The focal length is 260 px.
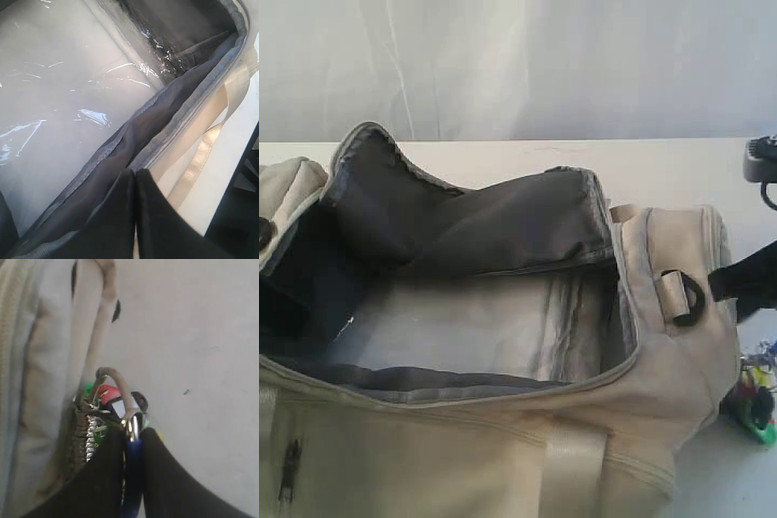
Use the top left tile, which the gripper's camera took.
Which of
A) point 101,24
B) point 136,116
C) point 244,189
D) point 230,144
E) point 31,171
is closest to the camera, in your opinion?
point 136,116

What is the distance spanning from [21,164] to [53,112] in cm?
6.1

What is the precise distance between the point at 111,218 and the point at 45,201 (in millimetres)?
201

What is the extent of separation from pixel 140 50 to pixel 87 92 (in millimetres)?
91

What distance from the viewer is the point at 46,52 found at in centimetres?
29.3

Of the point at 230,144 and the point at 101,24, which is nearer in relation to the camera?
the point at 101,24

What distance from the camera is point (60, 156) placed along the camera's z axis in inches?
10.86

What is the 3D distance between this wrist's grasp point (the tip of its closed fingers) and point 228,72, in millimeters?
162

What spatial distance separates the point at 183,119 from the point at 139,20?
0.18 m

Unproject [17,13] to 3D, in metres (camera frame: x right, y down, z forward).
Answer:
(-0.123, -0.127, 0.289)

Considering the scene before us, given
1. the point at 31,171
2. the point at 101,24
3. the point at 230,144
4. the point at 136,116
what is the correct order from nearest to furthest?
the point at 136,116 < the point at 31,171 < the point at 101,24 < the point at 230,144

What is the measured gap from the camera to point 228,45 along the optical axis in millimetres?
258

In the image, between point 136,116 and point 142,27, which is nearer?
point 136,116

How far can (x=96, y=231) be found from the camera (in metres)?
0.07

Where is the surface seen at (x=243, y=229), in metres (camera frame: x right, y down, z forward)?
(0.185, 0.163, 0.444)

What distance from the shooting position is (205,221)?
361 millimetres

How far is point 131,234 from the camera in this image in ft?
0.24

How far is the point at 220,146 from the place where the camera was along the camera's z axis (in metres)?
0.41

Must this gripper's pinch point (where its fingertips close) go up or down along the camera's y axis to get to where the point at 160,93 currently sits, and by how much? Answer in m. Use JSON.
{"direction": "up", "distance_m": 0.057}

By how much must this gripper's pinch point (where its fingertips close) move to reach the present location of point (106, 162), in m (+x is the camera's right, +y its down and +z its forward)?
(-0.018, -0.004, 0.063)

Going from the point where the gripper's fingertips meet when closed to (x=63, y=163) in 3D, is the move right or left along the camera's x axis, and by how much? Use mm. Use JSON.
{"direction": "left", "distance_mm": 70}

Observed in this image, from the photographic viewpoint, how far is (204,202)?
367mm

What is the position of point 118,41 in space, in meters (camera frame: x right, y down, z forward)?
(-0.014, -0.109, 0.324)

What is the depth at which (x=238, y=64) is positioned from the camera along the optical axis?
265 millimetres

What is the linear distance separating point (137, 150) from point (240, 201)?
1.473ft

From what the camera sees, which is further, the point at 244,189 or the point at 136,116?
the point at 244,189

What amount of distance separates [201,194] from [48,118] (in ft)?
0.74
